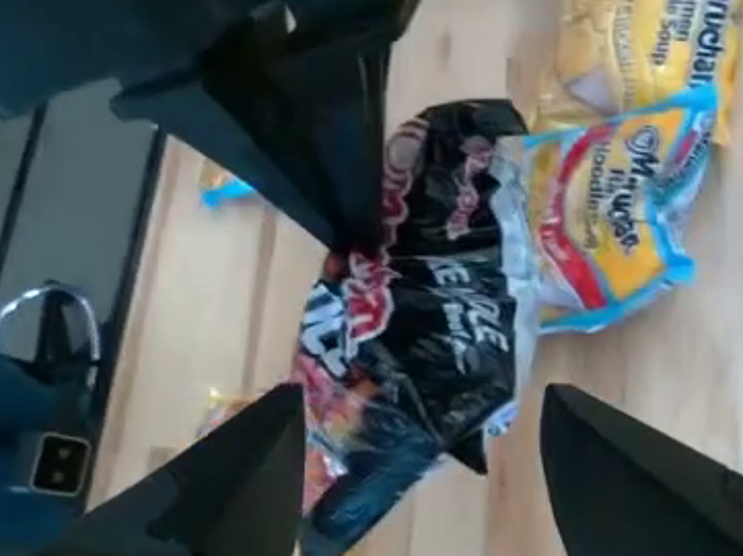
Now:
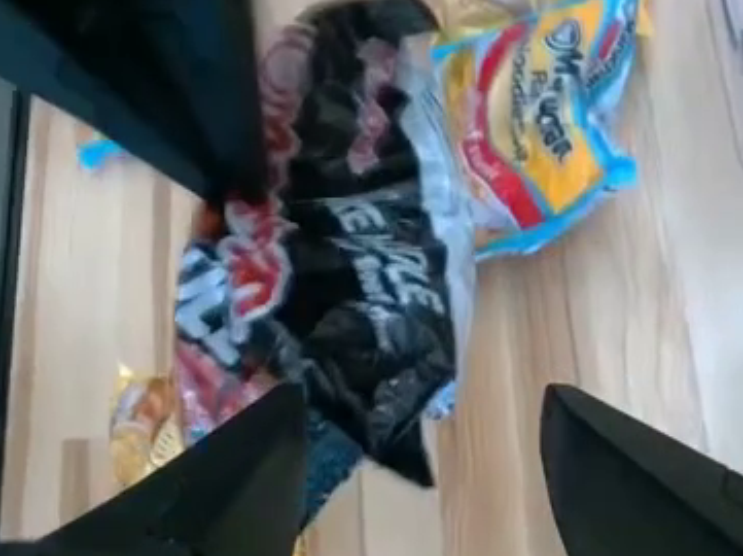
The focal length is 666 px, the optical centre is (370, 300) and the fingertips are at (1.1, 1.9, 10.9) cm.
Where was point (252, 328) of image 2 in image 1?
[359, 348]
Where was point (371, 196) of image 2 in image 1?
[461, 258]
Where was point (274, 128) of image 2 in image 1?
[390, 199]
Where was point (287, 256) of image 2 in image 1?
[391, 297]
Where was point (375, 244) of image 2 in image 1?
[461, 294]
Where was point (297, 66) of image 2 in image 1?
[412, 152]
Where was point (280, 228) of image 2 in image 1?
[388, 275]
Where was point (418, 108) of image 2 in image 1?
[506, 192]
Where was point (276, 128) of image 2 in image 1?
[392, 199]
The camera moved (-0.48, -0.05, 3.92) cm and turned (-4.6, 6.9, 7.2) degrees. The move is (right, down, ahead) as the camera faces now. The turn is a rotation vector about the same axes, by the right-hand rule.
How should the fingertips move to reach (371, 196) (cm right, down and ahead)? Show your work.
Match in image 1: (461, 258)
Lens distortion: small
Without the rotation = (461, 258) rotated by (4.6, -6.9, -7.2) degrees = (372, 199)
Shift in y = 199 - 196 = 3 px, too small to triangulate
Depth by eye ≈ 14.8 cm
Right of the camera = (x - centre x) × depth / focal length = (371 - 370) × 14.8 / 666 = 0.0 cm
Down from the camera = (y - centre y) × depth / focal length = (196 - 300) × 14.8 / 666 = -2.3 cm
Offset = (right, down, depth) - fingertips = (0.0, -2.3, 14.8) - (1.1, 1.9, 10.9) = (-1.1, -4.2, 3.9) cm
Between the fingers? no
